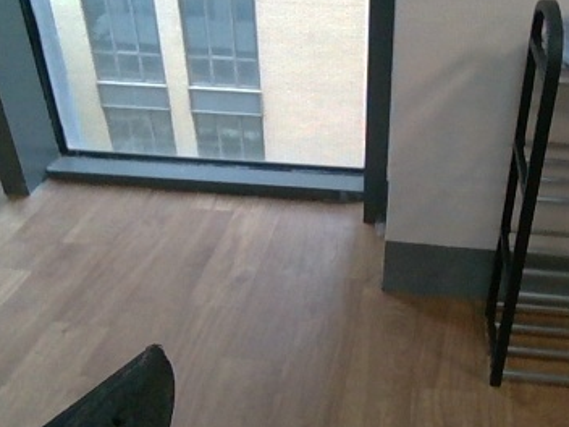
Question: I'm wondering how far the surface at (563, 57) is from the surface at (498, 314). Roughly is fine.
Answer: 48 cm

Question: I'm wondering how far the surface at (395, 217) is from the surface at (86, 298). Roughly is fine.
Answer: 58 cm

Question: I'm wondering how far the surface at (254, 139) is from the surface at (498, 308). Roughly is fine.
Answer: 70 cm

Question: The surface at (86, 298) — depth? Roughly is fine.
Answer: 121 cm

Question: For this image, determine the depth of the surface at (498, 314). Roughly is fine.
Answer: 106 cm

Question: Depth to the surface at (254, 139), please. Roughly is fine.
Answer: 150 cm

